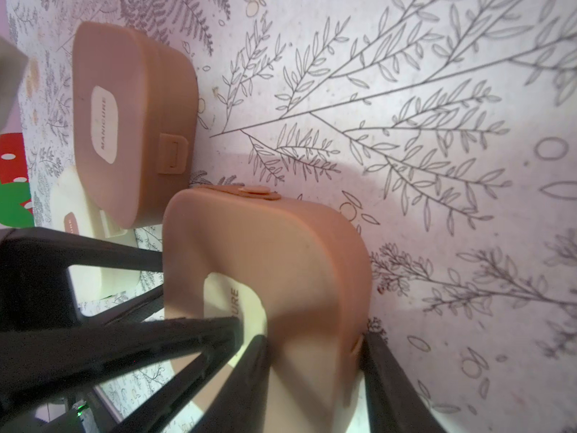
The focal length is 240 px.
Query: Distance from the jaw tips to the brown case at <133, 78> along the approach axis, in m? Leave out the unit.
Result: 0.077
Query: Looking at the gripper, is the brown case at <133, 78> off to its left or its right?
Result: left
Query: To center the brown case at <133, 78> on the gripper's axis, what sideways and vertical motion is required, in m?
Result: left: 0.095 / up: 0.090
